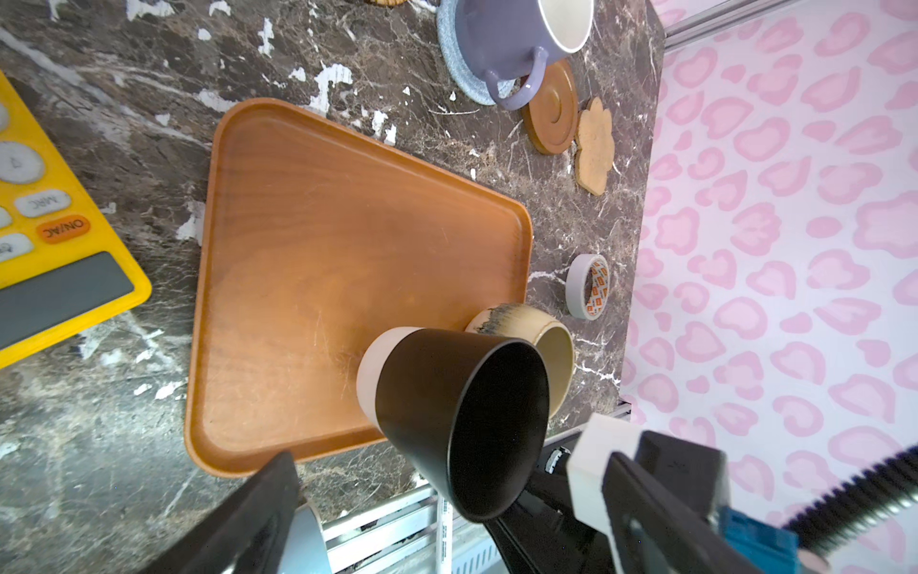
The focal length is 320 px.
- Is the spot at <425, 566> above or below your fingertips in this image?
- below
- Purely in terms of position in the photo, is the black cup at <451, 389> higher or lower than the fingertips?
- higher
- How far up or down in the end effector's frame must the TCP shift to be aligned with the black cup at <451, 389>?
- down: 2.6 cm
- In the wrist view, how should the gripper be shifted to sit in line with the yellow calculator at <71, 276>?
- left: 17.1 cm; up: 2.6 cm
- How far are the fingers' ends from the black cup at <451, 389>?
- about 6.5 cm
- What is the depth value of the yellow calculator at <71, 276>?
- about 14.7 cm
